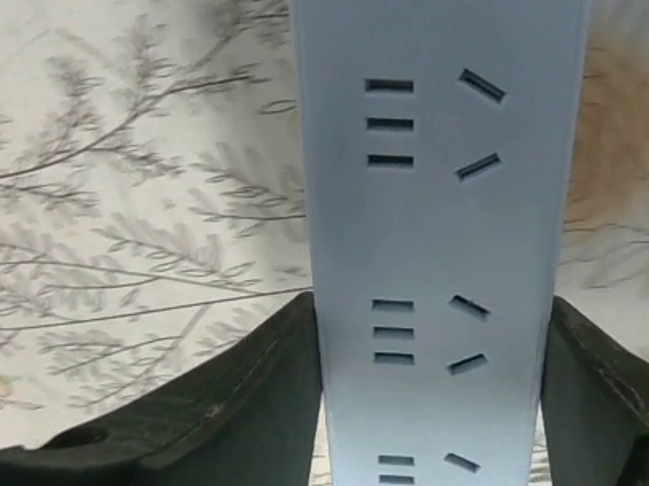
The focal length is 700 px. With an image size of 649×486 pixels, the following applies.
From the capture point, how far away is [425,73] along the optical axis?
0.10 meters

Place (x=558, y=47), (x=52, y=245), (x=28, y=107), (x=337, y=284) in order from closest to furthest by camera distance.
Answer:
(x=558, y=47), (x=337, y=284), (x=28, y=107), (x=52, y=245)

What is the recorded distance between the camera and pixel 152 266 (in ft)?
0.60

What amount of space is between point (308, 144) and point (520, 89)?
0.03 meters

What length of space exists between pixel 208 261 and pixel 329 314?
0.06 meters

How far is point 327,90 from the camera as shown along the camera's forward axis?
10.5cm

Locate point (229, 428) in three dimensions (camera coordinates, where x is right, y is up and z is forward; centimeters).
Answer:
(-1.1, -2.2, 8.4)

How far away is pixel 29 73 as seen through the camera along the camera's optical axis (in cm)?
16.2

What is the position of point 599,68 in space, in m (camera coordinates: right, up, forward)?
(0.052, 0.033, 0.123)

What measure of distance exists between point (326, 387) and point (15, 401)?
0.13m

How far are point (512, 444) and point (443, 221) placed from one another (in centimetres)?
5.4

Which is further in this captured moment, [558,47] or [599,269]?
[599,269]

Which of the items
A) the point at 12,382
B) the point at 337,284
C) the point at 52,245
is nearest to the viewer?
the point at 337,284

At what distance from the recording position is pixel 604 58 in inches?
4.81

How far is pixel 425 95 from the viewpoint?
102 mm

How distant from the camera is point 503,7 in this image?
0.305 feet

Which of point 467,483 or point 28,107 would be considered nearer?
point 467,483

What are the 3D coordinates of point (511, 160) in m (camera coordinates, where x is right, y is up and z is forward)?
(0.029, 0.013, 0.105)

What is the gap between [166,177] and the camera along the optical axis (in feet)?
0.55

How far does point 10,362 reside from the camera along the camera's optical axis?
0.22 meters

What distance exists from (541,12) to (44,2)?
10.7 centimetres

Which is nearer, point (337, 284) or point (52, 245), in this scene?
point (337, 284)
